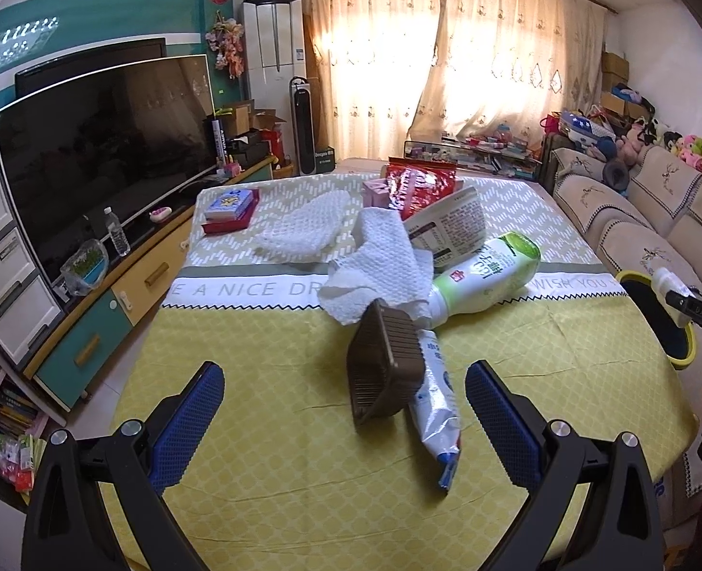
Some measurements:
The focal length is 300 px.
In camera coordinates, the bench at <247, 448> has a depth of 17.1 centimetres.
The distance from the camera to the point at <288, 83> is 197.4 centimetres.
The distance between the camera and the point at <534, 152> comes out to 214.2 centimetres.
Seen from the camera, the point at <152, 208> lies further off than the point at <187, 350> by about 108.3 centimetres.
